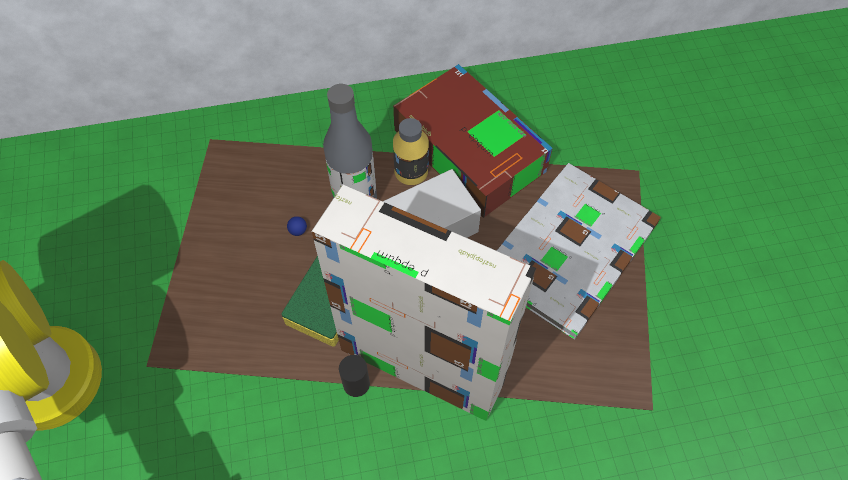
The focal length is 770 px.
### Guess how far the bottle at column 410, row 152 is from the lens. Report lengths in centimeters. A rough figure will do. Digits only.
103

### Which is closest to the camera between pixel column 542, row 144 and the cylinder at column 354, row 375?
cylinder at column 354, row 375

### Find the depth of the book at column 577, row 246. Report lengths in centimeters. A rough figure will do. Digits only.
103

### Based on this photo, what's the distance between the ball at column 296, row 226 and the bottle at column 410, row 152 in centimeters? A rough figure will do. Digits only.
18

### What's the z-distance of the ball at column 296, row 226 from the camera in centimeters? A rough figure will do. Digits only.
103

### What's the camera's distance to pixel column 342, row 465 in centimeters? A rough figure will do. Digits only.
90

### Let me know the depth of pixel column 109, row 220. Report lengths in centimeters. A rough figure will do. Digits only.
107

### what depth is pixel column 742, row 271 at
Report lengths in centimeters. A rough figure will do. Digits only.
103

